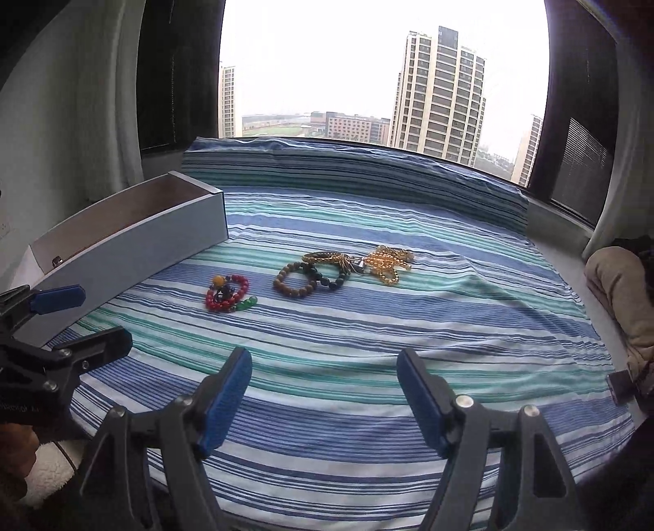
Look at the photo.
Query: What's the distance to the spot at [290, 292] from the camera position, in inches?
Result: Around 14.0 inches
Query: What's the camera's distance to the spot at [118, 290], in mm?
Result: Around 318 millimeters
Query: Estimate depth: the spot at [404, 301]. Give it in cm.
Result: Around 36.2 centimeters
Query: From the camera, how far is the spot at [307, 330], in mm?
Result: Around 310 millimeters
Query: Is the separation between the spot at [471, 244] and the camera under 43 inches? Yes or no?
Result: Yes
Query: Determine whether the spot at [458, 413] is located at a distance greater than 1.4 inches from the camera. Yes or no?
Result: Yes
